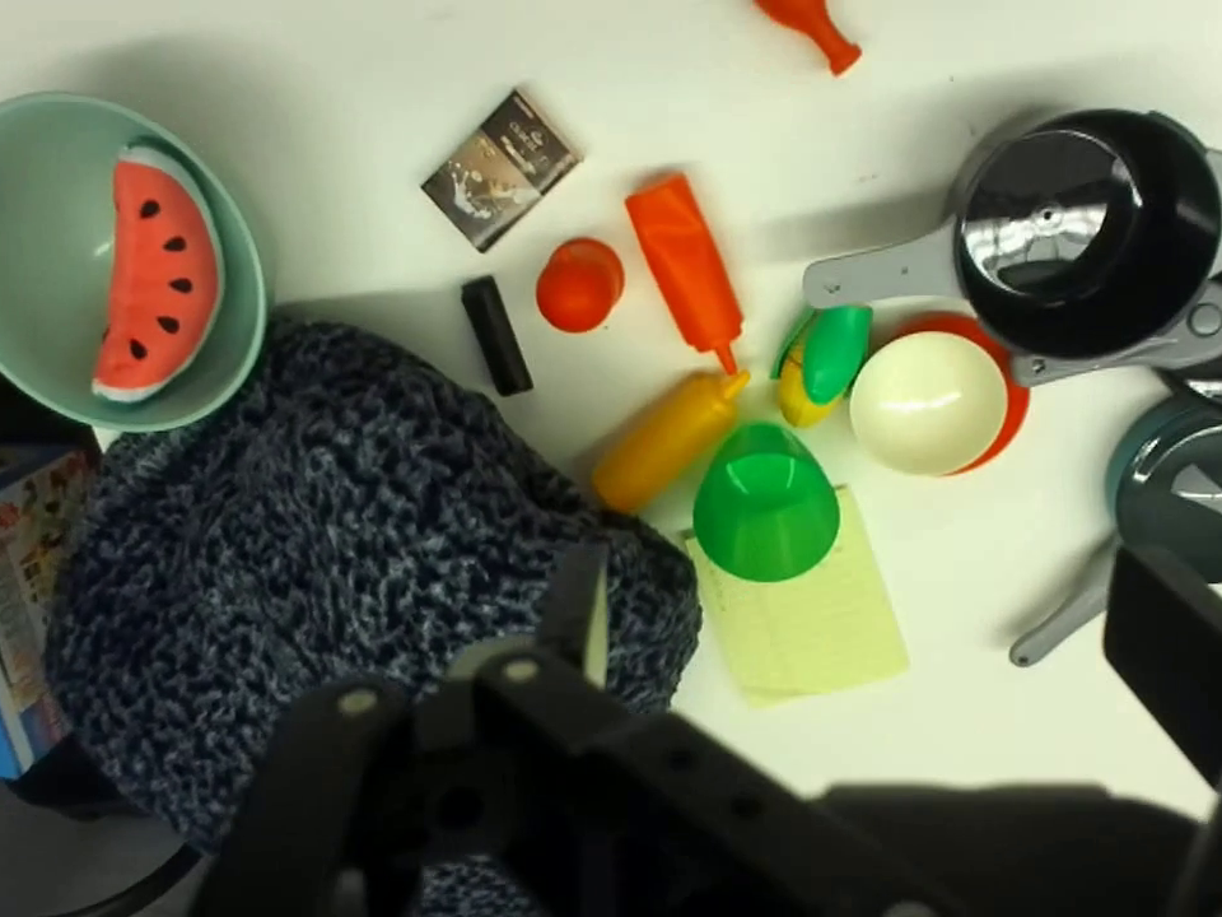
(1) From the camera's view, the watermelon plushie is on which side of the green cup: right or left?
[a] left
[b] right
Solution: a
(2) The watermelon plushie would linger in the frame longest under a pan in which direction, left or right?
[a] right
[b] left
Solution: b
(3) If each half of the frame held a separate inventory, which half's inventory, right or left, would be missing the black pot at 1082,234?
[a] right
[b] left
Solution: b
